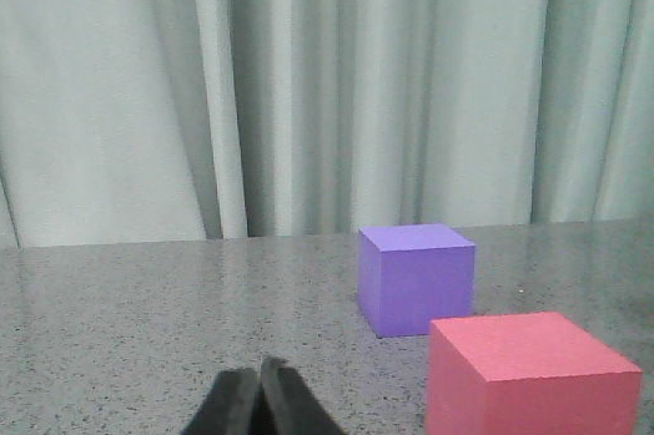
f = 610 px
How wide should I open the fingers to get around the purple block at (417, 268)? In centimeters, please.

Approx. 7.7 centimeters.

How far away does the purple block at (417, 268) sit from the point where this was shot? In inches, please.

Approx. 15.3 inches.

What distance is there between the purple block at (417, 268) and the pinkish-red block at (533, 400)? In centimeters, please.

Approx. 16.7 centimeters.

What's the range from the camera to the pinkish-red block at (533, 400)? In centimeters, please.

Approx. 22.8 centimeters.

